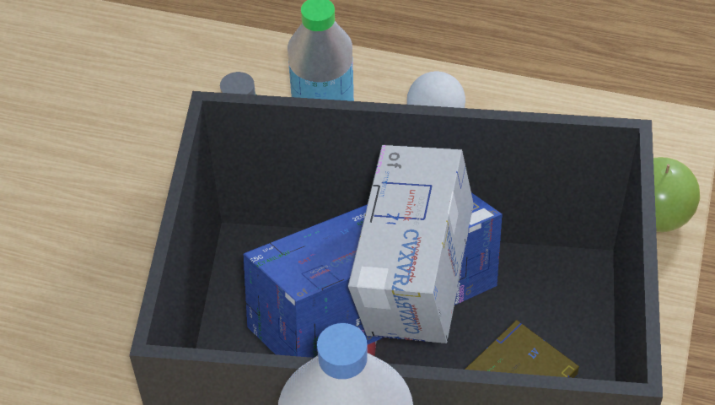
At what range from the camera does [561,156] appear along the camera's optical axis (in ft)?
3.783

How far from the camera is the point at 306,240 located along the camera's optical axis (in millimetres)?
1078

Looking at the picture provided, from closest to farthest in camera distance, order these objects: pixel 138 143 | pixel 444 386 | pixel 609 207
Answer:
1. pixel 444 386
2. pixel 609 207
3. pixel 138 143

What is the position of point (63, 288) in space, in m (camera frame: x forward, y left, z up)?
(1.236, 0.264, -0.078)

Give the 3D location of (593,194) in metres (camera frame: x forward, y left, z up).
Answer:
(1.188, -0.203, 0.007)

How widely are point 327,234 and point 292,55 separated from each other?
23.5 cm

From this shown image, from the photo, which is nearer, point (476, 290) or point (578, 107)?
point (476, 290)

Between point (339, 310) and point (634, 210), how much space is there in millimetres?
258

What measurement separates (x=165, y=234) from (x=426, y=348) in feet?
0.864

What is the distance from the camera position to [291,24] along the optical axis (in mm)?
2385

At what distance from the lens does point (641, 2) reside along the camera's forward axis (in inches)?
94.57

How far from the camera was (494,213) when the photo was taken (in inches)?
43.71

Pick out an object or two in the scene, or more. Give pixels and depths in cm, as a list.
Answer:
- bottle (320, 56): 124.2 cm

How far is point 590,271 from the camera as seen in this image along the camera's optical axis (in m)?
1.233

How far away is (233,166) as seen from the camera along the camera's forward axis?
1.208 meters

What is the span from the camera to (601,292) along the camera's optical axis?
121.9 cm

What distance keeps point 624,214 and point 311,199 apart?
27.6 centimetres

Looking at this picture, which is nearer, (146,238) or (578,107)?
(146,238)
